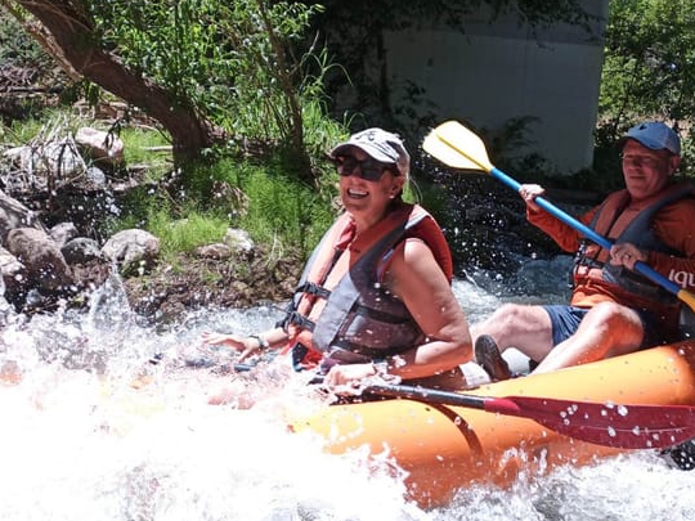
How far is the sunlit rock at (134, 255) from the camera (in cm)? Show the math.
Endpoints: (101, 250), (160, 250)
Actual size ≈ 32.8 cm
Apparent size = 160 - 101 = 59 px
Focal length ≈ 900 px
Depth = focal length * actual size / apparent size = 900 * 32.8 / 59 = 500.3 cm
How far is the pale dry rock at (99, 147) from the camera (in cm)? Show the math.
Endpoints: (74, 135), (124, 158)
Actual size ≈ 37.0 cm
Apparent size = sqrt((124 - 74)^2 + (158 - 135)^2) = 55 px
Depth = focal length * actual size / apparent size = 900 * 37.0 / 55 = 605.5 cm
